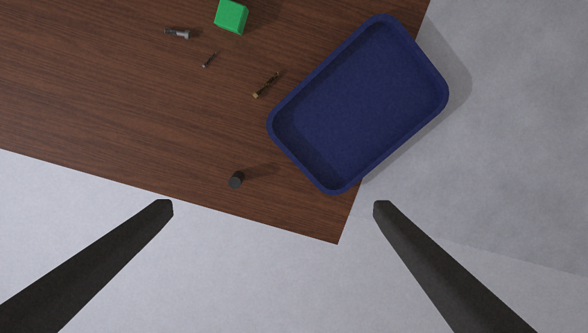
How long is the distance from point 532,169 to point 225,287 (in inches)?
47.25

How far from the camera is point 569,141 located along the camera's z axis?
439mm

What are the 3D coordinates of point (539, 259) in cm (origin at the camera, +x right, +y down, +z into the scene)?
(37.3, 14.2, 48.5)

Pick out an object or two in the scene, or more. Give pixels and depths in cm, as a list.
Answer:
- cap (236,180): 42.2 cm
- tray (358,105): 42.5 cm
- bolt (209,60): 41.1 cm
- block (231,16): 37.3 cm

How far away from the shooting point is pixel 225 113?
16.99 inches

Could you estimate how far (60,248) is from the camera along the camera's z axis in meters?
1.298

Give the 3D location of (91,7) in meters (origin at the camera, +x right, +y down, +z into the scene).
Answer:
(-0.254, -0.199, 0.399)

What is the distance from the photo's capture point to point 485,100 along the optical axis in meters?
0.426

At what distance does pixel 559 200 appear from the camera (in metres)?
0.461

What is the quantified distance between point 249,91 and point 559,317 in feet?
5.571

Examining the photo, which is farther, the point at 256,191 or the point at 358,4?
the point at 256,191

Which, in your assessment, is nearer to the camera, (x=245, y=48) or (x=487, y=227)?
(x=245, y=48)

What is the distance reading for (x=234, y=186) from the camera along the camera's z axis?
42.5cm

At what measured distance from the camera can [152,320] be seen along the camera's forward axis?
1383mm

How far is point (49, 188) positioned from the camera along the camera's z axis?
48.54 inches

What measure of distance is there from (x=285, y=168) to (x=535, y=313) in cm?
152.5

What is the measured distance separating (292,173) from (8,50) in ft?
1.320

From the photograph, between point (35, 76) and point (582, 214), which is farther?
point (582, 214)
